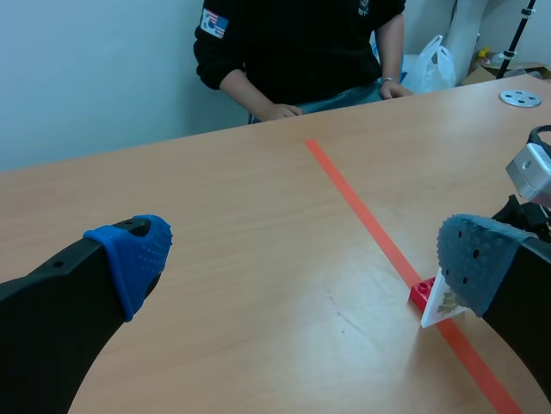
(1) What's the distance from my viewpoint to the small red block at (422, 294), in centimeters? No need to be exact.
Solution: 35 cm.
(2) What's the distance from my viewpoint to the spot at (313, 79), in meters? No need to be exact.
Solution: 0.97 m.
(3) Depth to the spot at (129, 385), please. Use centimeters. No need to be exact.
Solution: 32 cm.
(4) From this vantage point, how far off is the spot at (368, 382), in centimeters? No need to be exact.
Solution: 31 cm.
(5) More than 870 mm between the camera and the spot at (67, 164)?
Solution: No.
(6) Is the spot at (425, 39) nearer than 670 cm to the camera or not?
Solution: Yes.
